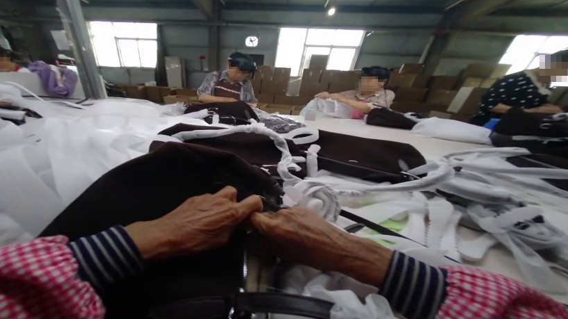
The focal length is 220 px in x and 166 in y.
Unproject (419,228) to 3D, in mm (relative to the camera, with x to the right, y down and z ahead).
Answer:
(223, 154, 416)

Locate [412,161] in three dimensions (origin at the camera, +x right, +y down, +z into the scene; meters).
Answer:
(0.321, 0.008, 0.625)

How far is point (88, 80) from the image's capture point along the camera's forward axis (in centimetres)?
106.8

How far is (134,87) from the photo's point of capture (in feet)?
18.66

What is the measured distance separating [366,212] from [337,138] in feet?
1.10

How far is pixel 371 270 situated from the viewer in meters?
0.23

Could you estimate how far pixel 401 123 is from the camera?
56.55 inches

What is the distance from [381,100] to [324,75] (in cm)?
370.7

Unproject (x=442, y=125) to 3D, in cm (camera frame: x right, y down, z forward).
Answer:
(86.8, -25.7, 138.9)

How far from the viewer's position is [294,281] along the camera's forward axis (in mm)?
262

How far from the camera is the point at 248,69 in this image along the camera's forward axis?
59.17 inches

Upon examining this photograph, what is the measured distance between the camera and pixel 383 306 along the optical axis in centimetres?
16.1

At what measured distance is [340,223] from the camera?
40.0cm

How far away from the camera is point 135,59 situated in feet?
18.98
